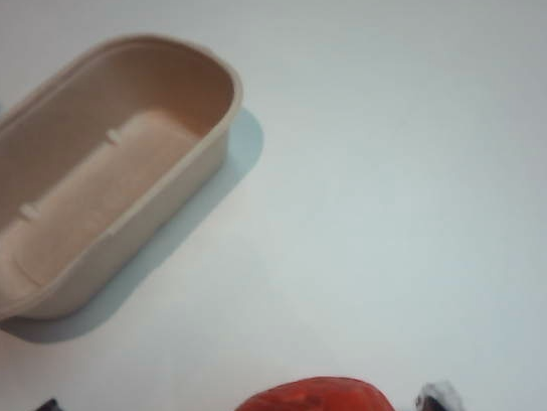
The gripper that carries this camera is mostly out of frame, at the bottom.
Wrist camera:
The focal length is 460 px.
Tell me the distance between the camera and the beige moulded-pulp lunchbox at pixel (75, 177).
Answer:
Approximately 11.5 in
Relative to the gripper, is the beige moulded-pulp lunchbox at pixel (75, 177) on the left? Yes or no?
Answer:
Yes
